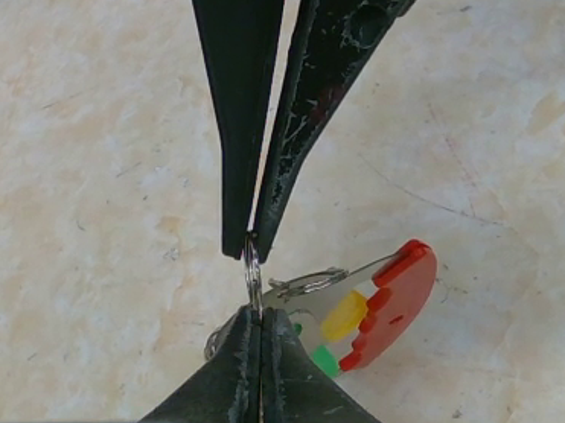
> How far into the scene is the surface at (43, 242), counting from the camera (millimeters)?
447 millimeters
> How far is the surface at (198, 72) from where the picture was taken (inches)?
19.0 inches
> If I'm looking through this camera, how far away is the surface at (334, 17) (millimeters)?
118 millimeters
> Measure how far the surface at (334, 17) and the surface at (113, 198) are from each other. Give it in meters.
0.351 meters
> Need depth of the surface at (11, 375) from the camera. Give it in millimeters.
384 millimeters
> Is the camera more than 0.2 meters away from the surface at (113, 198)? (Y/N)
Y
